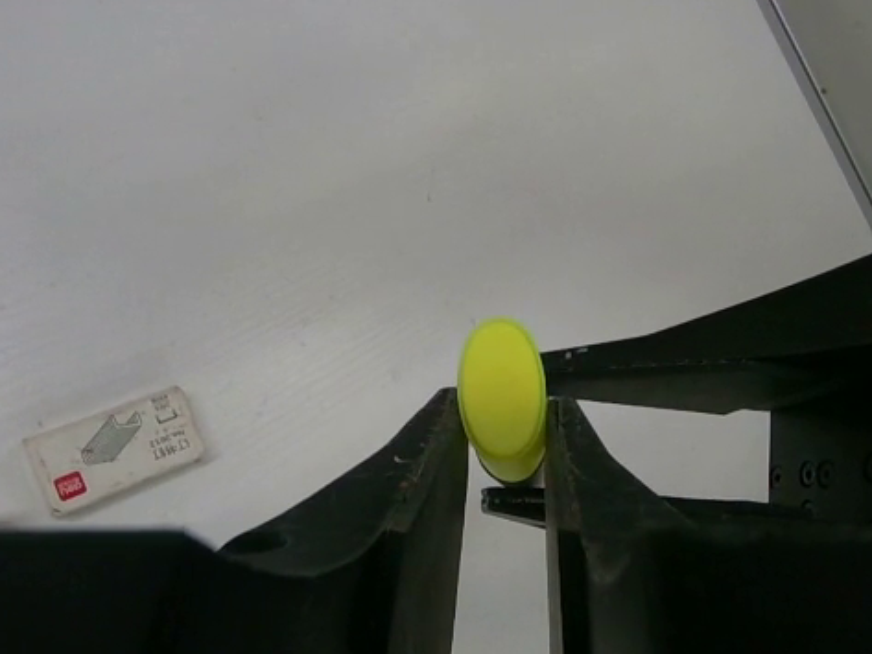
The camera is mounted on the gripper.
The white eraser at (89, 461) — how wide is it in reality in centimetres? No need to be exact. Answer in JSON.
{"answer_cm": 3}
What's the depth of the white eraser at (89, 461) in this frame in centimetres? No need to be exact. Answer in JSON.
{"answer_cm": 26}
